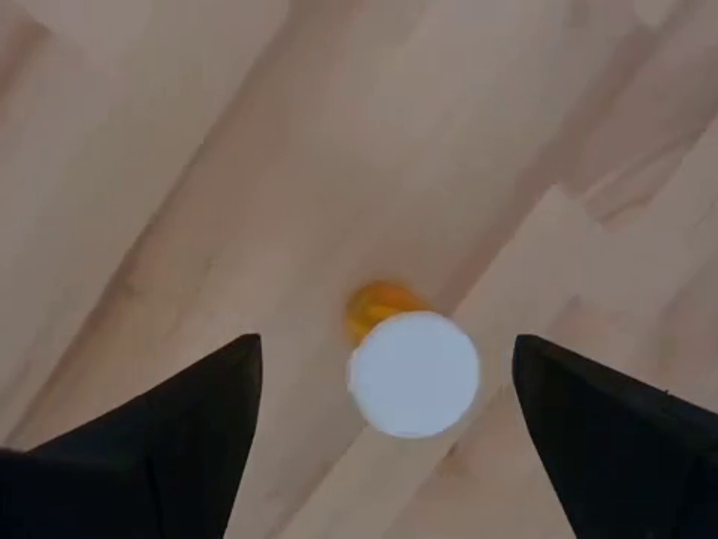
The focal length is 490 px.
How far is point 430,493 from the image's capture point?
0.844 feet

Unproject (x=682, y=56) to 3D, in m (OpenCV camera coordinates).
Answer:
(0.150, -0.099, 0.226)

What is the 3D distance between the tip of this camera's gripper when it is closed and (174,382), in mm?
50

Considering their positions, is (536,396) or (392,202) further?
(392,202)

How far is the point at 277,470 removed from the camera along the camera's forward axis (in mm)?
242

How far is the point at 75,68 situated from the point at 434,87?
0.489 ft

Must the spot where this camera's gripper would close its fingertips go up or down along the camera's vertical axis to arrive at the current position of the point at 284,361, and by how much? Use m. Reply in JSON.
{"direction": "down", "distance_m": 0.024}

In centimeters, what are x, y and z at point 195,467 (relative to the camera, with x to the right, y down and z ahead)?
(-2.4, 2.9, 6.9)

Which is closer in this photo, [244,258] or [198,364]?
[198,364]

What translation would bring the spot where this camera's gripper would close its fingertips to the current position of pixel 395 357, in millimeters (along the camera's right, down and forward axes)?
(4, 10, 57)

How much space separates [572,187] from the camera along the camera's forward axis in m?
0.232

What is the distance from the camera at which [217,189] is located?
0.688ft

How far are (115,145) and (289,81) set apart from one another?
0.254ft

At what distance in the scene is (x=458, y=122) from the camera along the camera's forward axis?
0.218m

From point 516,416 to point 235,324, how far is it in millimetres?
153

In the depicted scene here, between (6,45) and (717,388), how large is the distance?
37.9 centimetres

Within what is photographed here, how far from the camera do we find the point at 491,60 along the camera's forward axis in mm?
215

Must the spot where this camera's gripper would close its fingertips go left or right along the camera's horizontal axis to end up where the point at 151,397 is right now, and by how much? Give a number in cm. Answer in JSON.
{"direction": "left", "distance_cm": 3.9}

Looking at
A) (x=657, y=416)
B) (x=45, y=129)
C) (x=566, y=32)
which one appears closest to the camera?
(x=657, y=416)

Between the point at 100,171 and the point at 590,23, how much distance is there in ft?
0.732

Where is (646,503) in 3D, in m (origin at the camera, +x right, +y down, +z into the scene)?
(0.040, 0.032, 0.067)

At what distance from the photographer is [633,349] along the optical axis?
0.837ft

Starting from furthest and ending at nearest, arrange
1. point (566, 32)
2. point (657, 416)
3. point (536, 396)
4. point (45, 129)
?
point (566, 32)
point (45, 129)
point (536, 396)
point (657, 416)

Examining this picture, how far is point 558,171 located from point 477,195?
0.041 meters

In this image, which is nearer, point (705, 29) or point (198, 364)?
point (198, 364)

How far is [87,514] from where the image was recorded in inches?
1.75

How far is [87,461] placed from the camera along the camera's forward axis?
5.3cm
